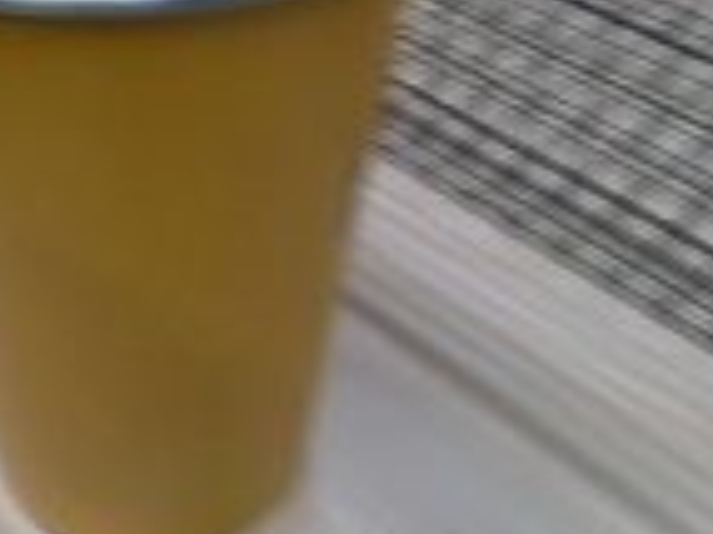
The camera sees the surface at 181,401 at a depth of 0.158 m.
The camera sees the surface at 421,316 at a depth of 0.240 m.
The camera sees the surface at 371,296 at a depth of 0.243 m.
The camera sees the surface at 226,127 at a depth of 0.124 m.
